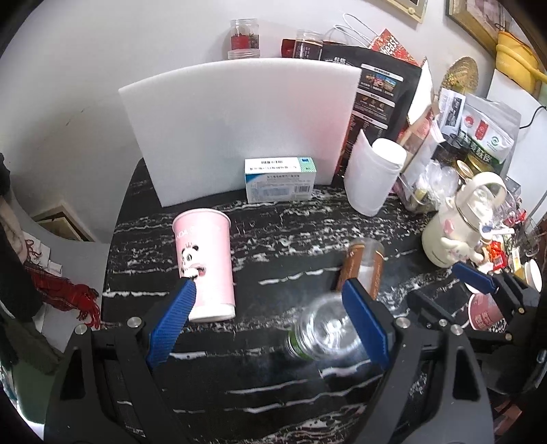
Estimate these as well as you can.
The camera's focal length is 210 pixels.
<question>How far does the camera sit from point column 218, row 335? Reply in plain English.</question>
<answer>In this image, the depth of point column 218, row 335 is roughly 25.4 cm.</answer>
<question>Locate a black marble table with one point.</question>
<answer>column 274, row 393</answer>
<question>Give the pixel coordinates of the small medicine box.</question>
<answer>column 280, row 184</answer>
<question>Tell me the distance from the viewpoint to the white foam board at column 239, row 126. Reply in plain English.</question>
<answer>The range from the camera to the white foam board at column 239, row 126 is 30.8 cm.</answer>
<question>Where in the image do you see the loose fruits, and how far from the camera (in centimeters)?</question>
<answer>I can't spot any loose fruits.</answer>
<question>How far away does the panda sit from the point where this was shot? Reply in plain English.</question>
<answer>In camera coordinates, the panda has a depth of 24.2 cm.</answer>
